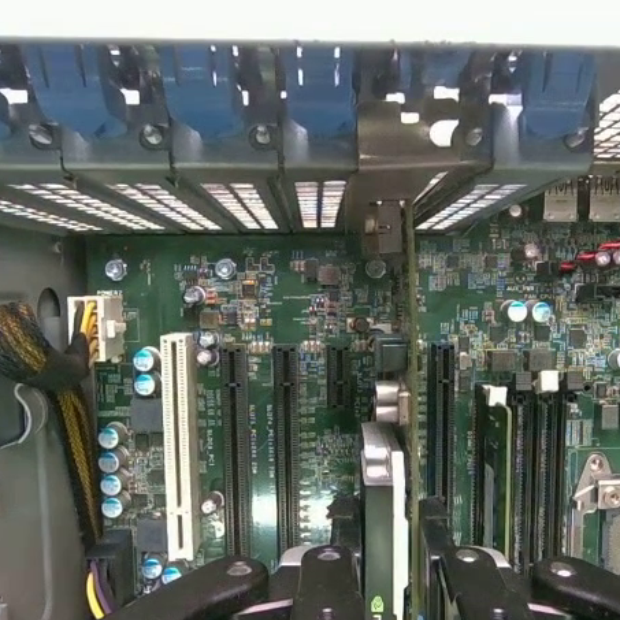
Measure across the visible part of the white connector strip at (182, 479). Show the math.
Actual span ≈ 8.6 cm
Opposite edges: (177, 333), (185, 558)
Span in the image = √((185 - 177)² + (558 - 333)²) = 225 px
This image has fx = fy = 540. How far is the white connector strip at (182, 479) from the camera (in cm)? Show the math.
Distance from the camera = focal length · actual span / span in the image = 540 · 8.6 / 225 = 20.6 cm
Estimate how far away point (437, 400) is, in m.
0.217
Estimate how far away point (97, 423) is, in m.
0.211
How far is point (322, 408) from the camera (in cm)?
21.7
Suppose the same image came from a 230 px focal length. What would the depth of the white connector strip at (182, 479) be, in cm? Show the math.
Distance from the camera = focal length · actual span / span in the image = 230 · 8.6 / 225 = 8.8 cm
